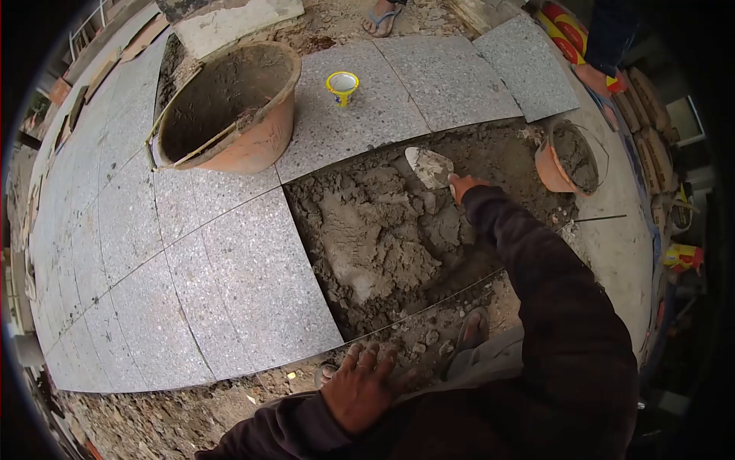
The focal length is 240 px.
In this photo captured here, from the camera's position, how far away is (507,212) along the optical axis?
32.3 centimetres

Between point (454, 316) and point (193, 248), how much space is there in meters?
0.721

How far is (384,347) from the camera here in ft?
1.902

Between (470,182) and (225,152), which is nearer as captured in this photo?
(225,152)

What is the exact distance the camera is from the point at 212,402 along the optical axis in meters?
0.547

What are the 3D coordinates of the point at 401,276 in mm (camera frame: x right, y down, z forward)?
(89, 64, 524)

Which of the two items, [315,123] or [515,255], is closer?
[515,255]

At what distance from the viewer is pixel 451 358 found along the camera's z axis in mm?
591

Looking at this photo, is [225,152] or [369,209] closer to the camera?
[225,152]

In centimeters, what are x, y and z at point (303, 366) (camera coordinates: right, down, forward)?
(-15.4, 31.0, 54.9)

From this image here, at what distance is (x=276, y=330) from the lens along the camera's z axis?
50.9cm

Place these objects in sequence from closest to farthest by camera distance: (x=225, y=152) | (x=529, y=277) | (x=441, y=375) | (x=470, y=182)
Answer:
1. (x=529, y=277)
2. (x=225, y=152)
3. (x=470, y=182)
4. (x=441, y=375)

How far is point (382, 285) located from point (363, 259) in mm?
76

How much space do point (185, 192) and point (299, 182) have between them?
0.336 m

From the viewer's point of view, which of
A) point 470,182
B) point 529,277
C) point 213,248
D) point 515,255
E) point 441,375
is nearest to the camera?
point 529,277

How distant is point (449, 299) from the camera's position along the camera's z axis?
0.579 metres

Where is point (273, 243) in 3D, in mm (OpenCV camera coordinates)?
(-202, -10, 512)

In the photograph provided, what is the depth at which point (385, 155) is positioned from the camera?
1.827 feet

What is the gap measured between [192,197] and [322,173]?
362 mm

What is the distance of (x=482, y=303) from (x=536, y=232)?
0.392 metres

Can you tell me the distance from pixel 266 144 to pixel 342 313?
0.424 m

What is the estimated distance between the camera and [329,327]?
0.516 meters

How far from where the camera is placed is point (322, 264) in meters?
0.531
